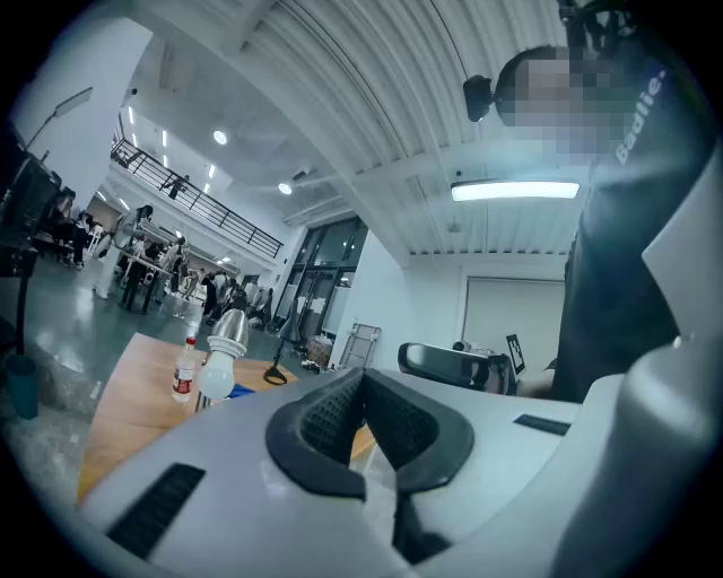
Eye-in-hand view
State how much farther from the camera point (x=364, y=317) is than the silver lamp seen at (x=225, y=346). Report lengths in meters.

3.24 metres

Distance from camera to point (x=394, y=330): does it exceed 1.2 metres?

yep

What's the additional depth of point (x=469, y=221) compared with point (x=411, y=140) in meters?

0.74 metres

Check the photo: how much farther is point (x=402, y=309) than point (x=459, y=147) in meters?

1.90 metres

